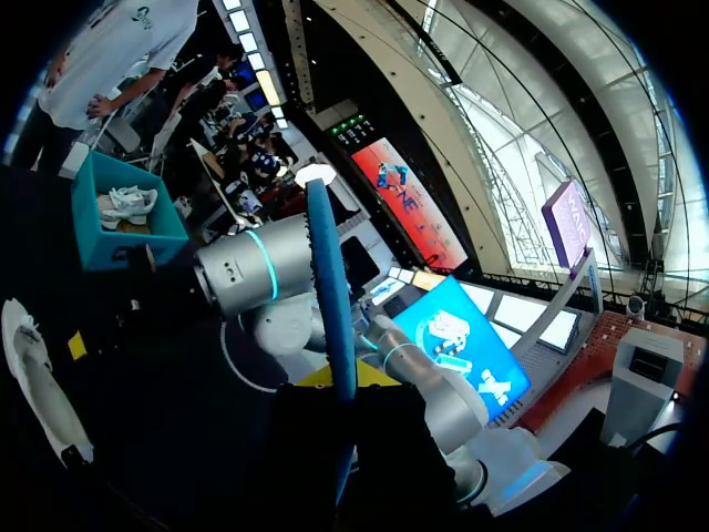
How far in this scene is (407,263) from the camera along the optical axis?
7196 mm

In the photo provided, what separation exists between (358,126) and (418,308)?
6.788 metres

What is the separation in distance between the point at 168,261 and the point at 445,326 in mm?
1567

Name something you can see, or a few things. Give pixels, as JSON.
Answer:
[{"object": "insole", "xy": [330, 298]}]

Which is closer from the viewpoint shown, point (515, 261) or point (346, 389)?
point (346, 389)

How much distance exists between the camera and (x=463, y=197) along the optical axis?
18.285 ft

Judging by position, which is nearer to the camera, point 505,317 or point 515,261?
point 505,317

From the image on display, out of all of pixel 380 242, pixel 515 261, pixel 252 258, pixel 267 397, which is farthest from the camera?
pixel 380 242

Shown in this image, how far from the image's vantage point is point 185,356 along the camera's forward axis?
496mm

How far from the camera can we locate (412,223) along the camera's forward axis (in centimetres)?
665.7

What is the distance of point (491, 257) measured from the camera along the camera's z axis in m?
5.670

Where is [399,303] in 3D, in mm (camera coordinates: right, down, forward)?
(1330, 904, 6510)

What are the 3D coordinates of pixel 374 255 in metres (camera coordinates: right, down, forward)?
(0.706, -0.489, 7.290)

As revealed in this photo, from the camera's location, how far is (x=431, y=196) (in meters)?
6.443

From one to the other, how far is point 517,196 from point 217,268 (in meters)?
6.020

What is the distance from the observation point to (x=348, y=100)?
619.5cm

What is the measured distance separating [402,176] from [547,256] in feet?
15.121

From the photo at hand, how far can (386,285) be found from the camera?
6825 millimetres
